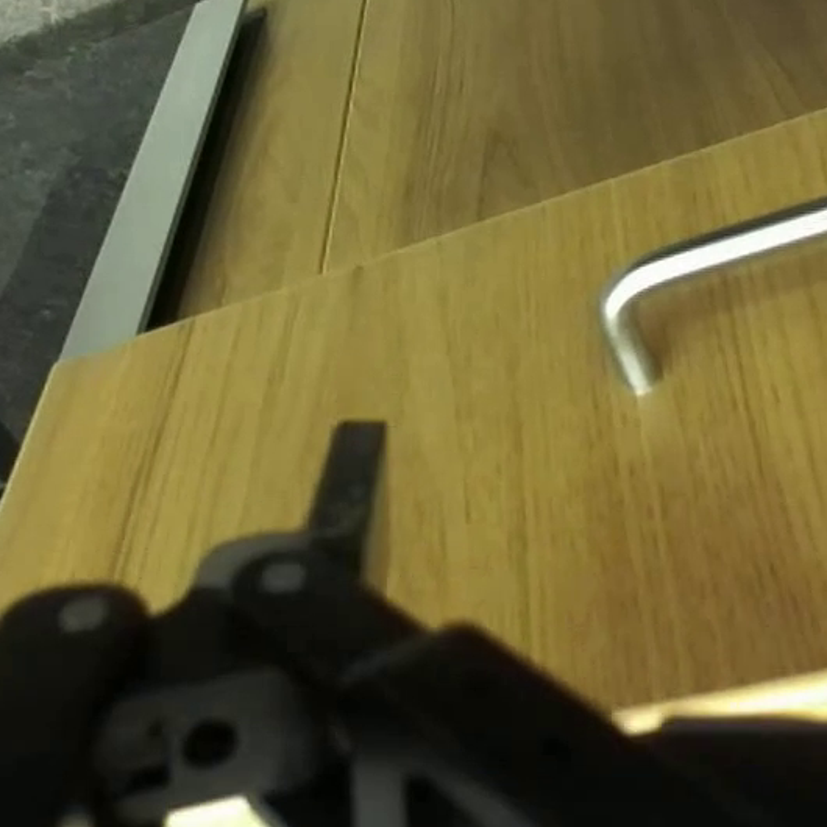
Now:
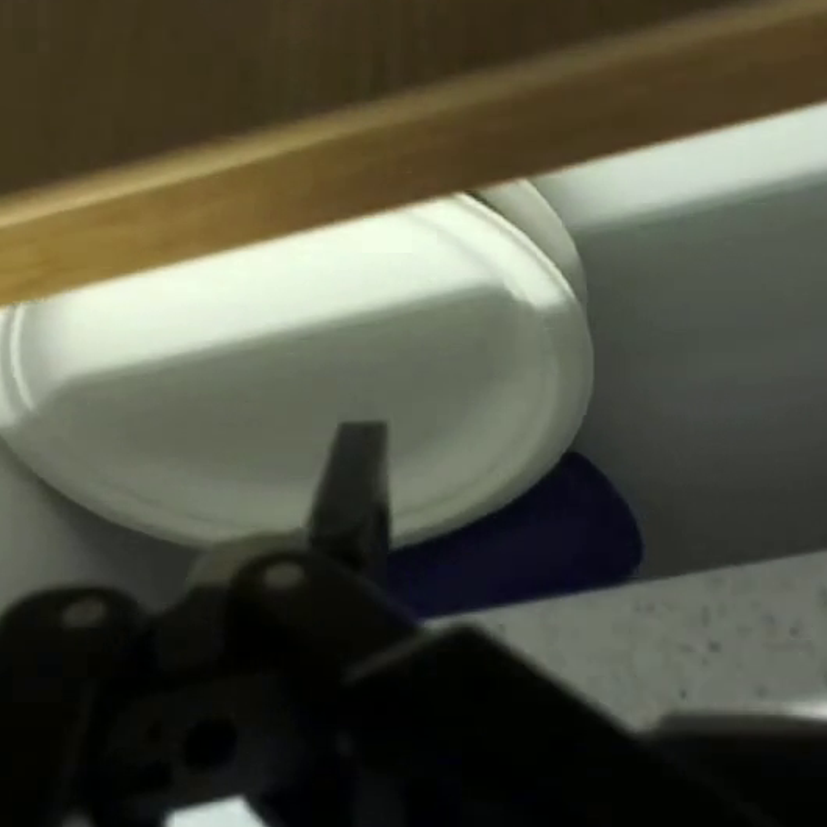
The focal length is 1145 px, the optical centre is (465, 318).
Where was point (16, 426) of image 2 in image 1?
hidden
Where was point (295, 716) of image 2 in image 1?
on the gripper
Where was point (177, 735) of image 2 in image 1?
on the gripper
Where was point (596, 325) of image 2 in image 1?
out of view
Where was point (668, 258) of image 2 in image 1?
out of view
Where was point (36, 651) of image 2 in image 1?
on the gripper
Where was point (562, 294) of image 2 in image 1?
out of view
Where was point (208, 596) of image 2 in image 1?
on the gripper
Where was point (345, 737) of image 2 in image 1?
on the gripper
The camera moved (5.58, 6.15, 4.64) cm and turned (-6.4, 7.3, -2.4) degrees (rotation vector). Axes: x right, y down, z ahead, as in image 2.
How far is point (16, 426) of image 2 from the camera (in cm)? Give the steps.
In image 1: hidden, so can't triangulate
Depth by eye ≈ 33.9 cm
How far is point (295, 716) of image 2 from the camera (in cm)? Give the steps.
In image 1: it moves with the camera, so can't triangulate
Depth by eye ≈ 11.5 cm
